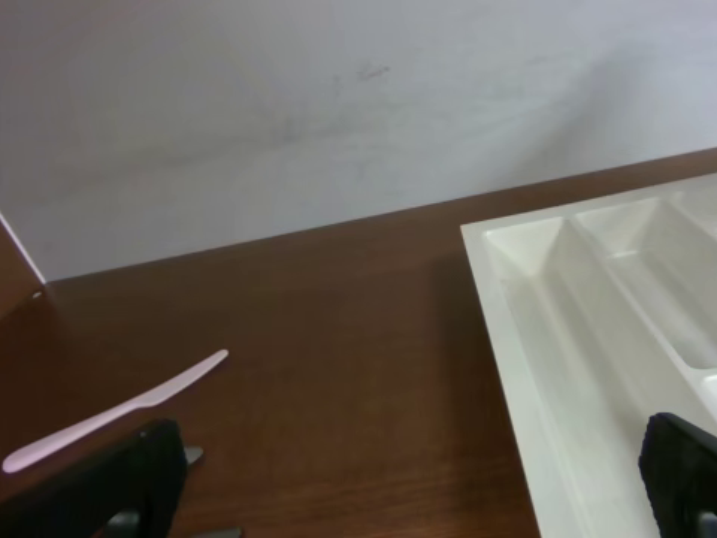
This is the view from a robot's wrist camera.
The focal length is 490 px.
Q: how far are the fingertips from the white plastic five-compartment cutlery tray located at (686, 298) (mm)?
337 millimeters.
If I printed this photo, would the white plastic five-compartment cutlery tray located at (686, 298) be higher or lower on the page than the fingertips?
Higher.
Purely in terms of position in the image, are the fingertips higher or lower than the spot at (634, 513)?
Higher.
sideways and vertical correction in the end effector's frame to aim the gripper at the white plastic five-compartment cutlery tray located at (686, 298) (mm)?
Right by 203 millimeters, then down by 107 millimeters.
